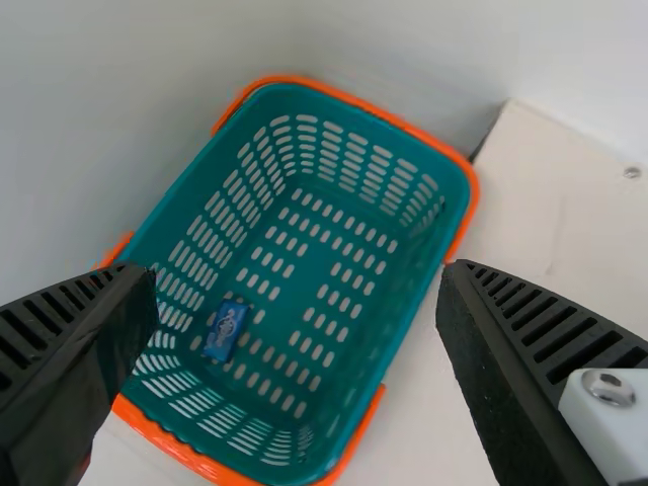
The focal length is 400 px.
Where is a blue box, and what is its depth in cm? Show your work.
Location: (226, 329)
Endpoints: (213, 358), (237, 302)
Size in pixels = √((237 - 213)² + (358 - 302)²) = 61 px
Real size ≈ 7.6 cm
Depth = focal length · real size / size in pixels = 400 · 7.6 / 61 = 49.8 cm
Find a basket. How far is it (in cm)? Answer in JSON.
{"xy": [318, 213], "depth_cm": 59.9}
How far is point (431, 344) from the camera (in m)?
0.401
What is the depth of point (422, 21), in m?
0.479
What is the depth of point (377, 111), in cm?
44.3
